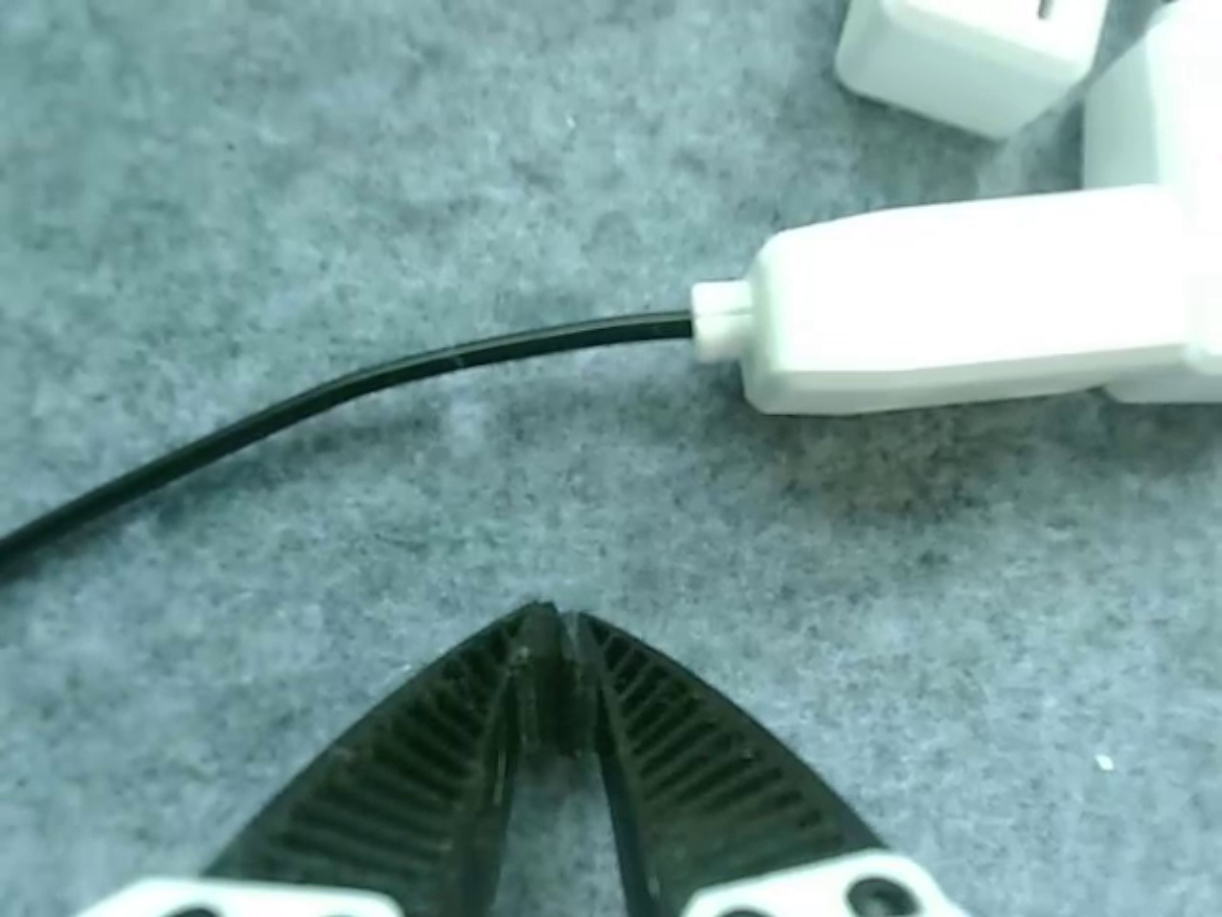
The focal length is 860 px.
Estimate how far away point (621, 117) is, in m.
0.124
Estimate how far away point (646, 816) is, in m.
0.083
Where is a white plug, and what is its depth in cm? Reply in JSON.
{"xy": [974, 65], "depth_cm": 11.3}
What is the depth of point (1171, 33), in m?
0.114
